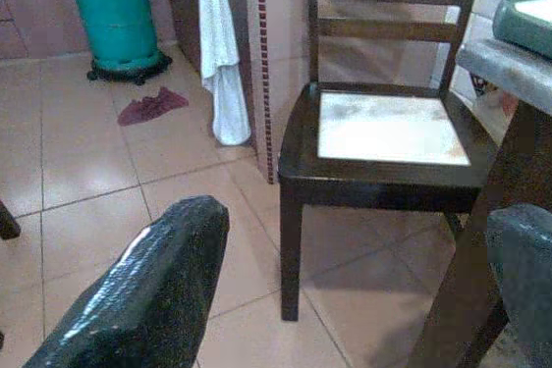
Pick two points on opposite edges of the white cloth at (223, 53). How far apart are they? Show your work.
Actual span ≈ 10.2 cm
Endpoints: (201, 57), (237, 51)
Apparent span = √((237 - 201)² + (57 - 51)²) = 36 px
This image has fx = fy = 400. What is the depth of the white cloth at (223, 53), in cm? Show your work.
Depth = focal length × actual span / apparent span = 400 × 10.2 / 36 = 113.3 cm
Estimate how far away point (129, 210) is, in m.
1.130
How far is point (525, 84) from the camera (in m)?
0.268
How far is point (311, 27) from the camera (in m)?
0.859
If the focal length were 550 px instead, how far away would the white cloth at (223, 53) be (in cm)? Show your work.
Depth = focal length × actual span / apparent span = 550 × 10.2 / 36 = 155.8 cm
